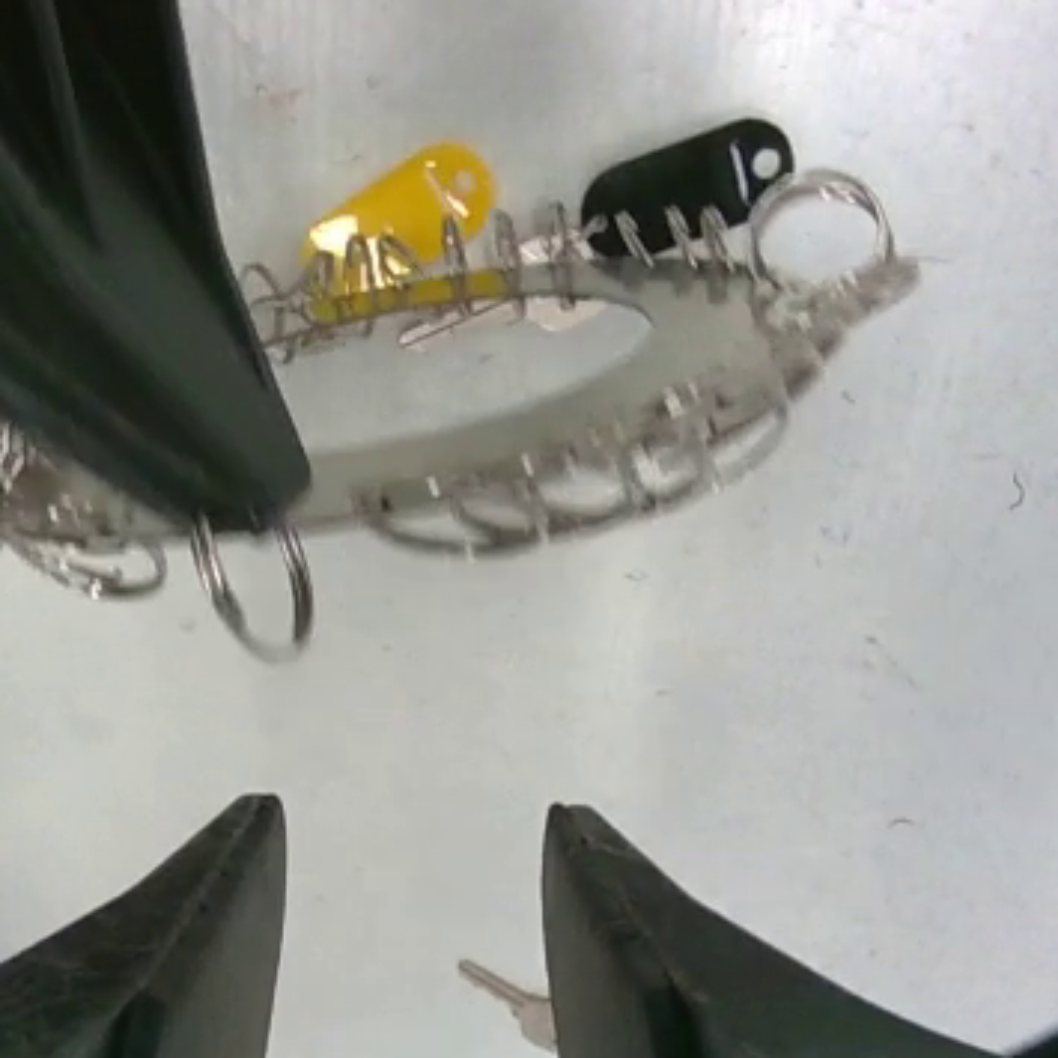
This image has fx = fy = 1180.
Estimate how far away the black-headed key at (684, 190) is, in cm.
25.7
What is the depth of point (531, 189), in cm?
27.3
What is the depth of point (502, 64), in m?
0.260
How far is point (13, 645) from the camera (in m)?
0.364
